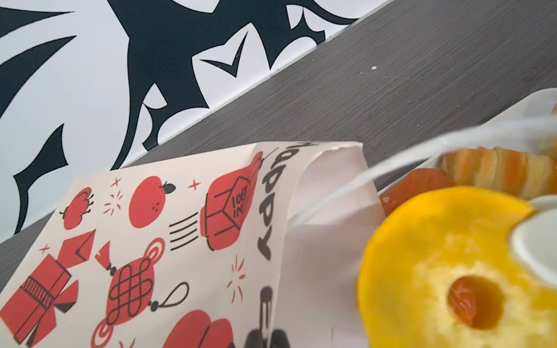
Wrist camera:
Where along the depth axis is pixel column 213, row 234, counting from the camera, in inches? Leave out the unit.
6.5

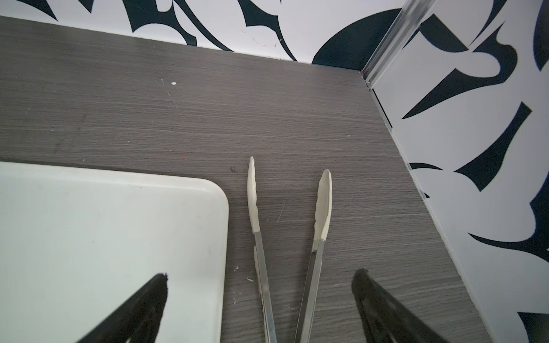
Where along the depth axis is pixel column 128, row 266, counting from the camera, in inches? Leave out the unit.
7.3

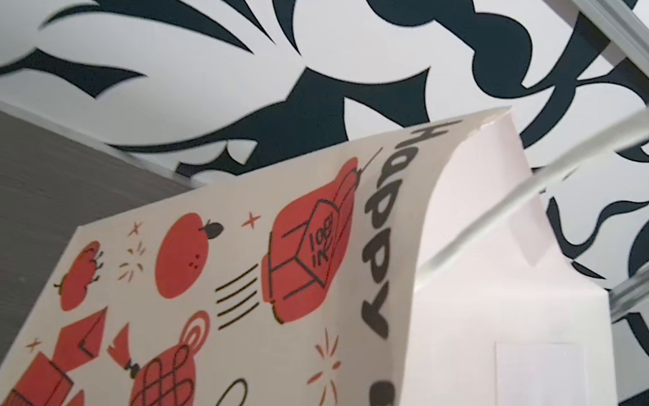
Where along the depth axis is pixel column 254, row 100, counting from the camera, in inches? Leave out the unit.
21.4

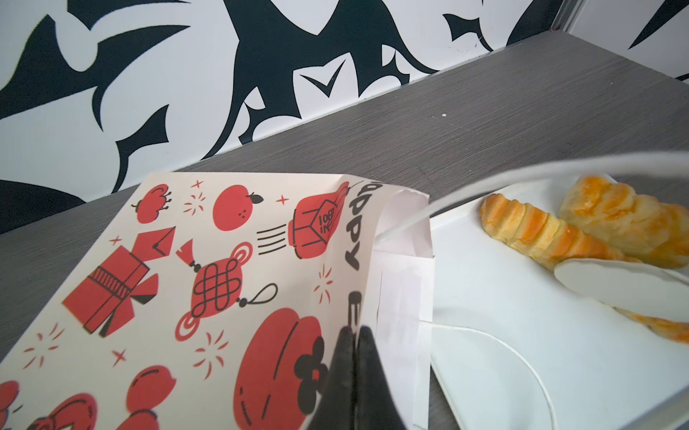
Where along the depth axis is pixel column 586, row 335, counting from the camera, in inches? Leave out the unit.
8.9

